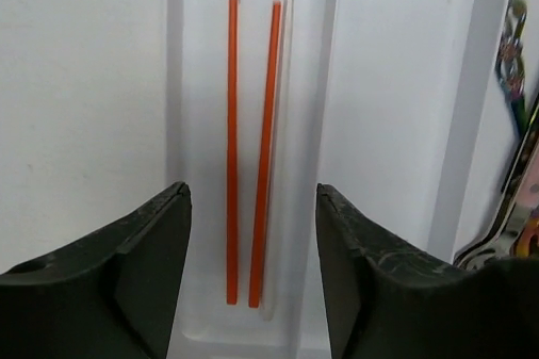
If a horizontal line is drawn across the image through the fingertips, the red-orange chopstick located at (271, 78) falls above it.
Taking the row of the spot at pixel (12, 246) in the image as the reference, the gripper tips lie above it.
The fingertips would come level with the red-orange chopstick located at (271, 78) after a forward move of 0.095 m.
